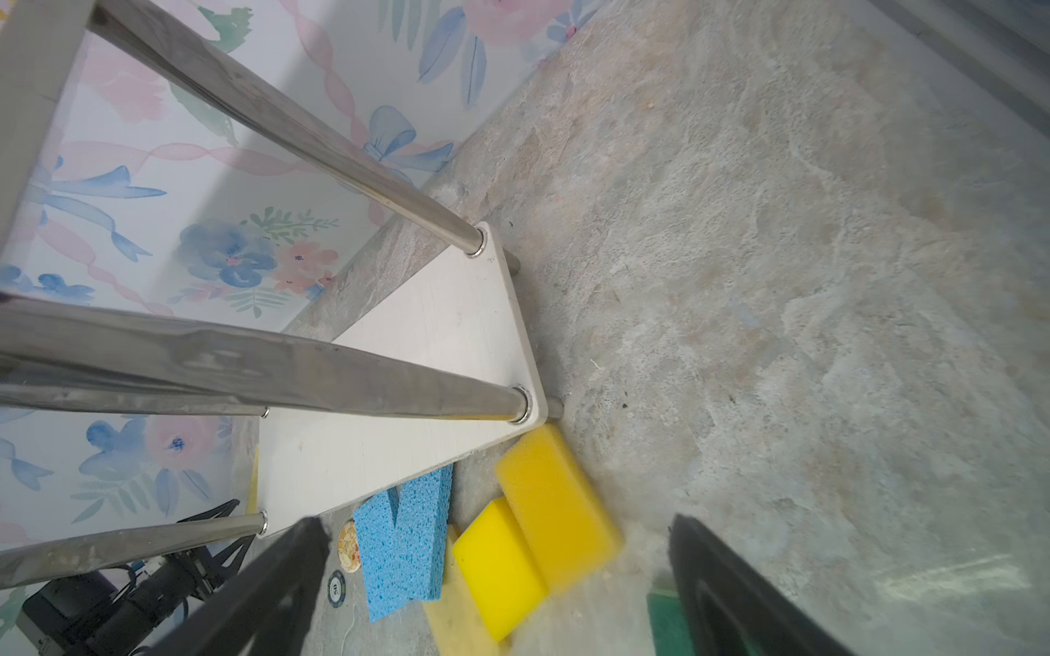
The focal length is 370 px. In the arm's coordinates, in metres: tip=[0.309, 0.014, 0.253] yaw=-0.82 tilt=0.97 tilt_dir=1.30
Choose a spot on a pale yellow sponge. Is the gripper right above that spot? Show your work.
Pale yellow sponge: pixel (457, 625)
Where the gripper would land: (684, 482)
Gap right in the image ≈ -0.212 m
Gap up in the image ≈ -0.124 m
Image right, in the arm's axes = (cos(yaw), sin(yaw)) = (cos(-0.82), sin(-0.82)) = (0.682, -0.731)
Image up, in the arm's axes = (-sin(yaw), cos(yaw)) = (0.731, 0.682)
Move = gap right × image right + gap up × image up = -0.212 × (0.682, -0.731) + (-0.124) × (0.731, 0.682) = (-0.235, 0.070) m
New position = tip + move = (0.309, 0.014) + (-0.235, 0.070) = (0.074, 0.084) m
Distance to move = √((-0.235)² + 0.070²) = 0.245 m
Lined up (within 0.02 m)? 0.245 ≥ 0.02, so no
